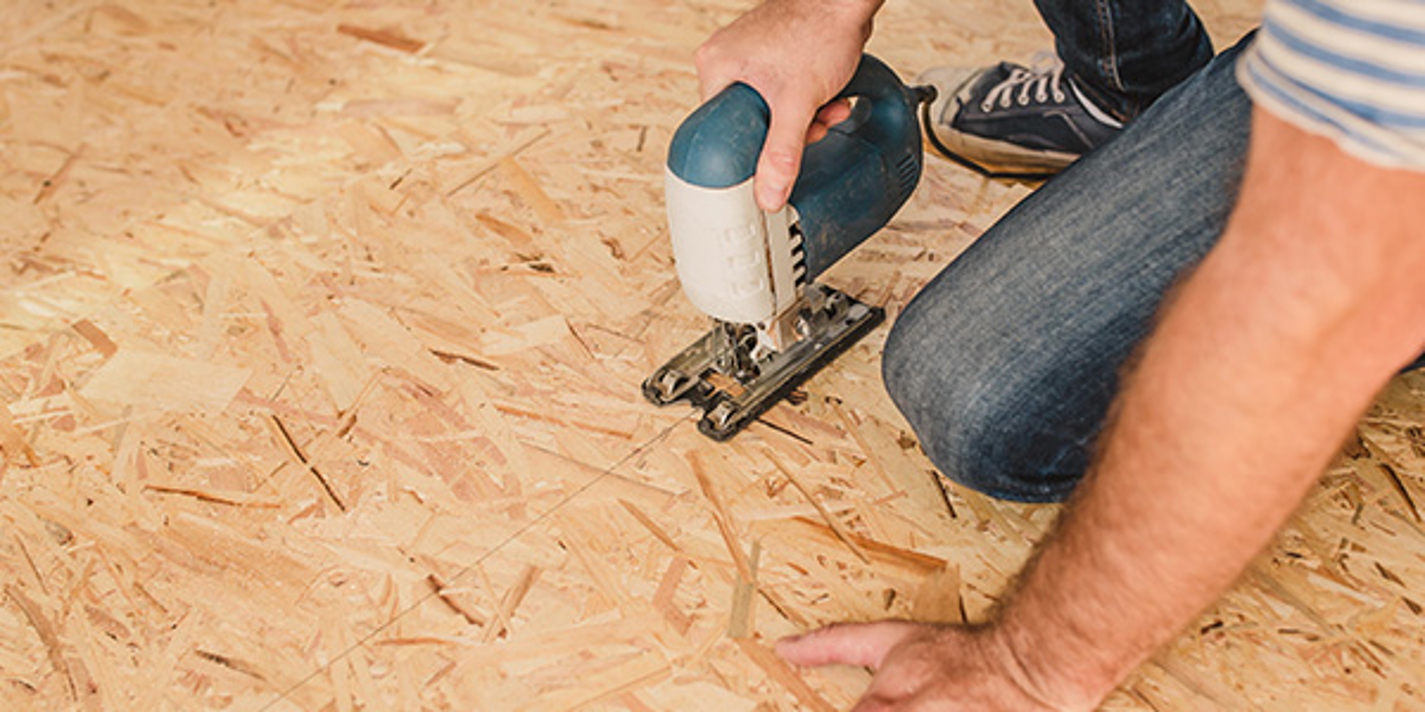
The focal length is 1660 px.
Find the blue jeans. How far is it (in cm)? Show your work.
Position in the image: (1065, 297)
Endpoints: (936, 463), (1245, 41)
Size in pixels = sqrt((1245 - 936)^2 + (463 - 41)^2) = 523 px
True size: about 28.8 cm
Depth = focal length * true size / size in pixels = 1660 * 28.8 / 523 = 91.4 cm
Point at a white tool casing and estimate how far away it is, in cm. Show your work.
Position in the image: (730, 250)
Endpoints: (666, 169), (777, 314)
Size in pixels = sqrt((777 - 666)^2 + (314 - 169)^2) = 183 px
True size: about 10.3 cm
Depth = focal length * true size / size in pixels = 1660 * 10.3 / 183 = 93.4 cm
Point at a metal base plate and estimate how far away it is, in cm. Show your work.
Position in the image: (765, 373)
Endpoints: (656, 404), (884, 314)
Size in pixels = sqrt((884 - 656)^2 + (404 - 314)^2) = 245 px
True size: about 15.3 cm
Depth = focal length * true size / size in pixels = 1660 * 15.3 / 245 = 103.7 cm
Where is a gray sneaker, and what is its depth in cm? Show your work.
Position in the image: (1012, 119)
Endpoints: (925, 107), (1119, 129)
Size in pixels = sqrt((1119 - 925)^2 + (129 - 107)^2) = 195 px
True size: about 14.1 cm
Depth = focal length * true size / size in pixels = 1660 * 14.1 / 195 = 120.0 cm
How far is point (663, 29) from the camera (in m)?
1.43
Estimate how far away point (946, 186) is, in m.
1.20
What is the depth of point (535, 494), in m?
0.98
